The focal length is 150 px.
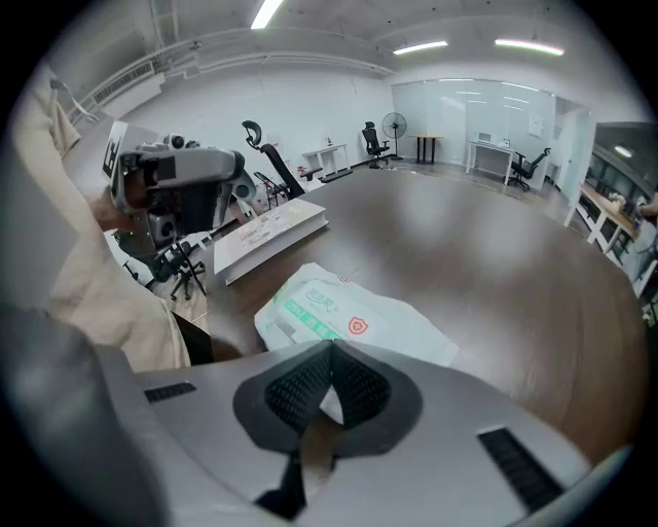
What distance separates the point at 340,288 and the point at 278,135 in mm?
3634

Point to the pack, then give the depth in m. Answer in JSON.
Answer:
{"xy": [355, 319], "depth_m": 0.137}

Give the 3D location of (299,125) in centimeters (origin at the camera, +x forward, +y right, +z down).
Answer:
(258.0, -68.9, -294.0)

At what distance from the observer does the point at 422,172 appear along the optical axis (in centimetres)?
283.7

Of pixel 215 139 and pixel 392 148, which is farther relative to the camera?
pixel 392 148

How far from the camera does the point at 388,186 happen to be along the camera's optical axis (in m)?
0.478

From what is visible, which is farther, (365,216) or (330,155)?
(330,155)

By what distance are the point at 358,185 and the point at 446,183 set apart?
0.317m

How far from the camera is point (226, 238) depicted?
367mm

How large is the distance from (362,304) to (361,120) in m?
5.049

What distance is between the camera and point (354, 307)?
0.146 metres

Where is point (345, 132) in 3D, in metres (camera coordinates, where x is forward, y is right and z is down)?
(3.219, 0.341, -3.350)

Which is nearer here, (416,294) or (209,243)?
(416,294)

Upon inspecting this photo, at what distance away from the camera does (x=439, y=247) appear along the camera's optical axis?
24.0 centimetres

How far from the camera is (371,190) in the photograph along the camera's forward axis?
47.7cm

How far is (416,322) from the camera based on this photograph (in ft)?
0.427

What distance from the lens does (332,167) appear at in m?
3.555

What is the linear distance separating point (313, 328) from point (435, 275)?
0.188 metres
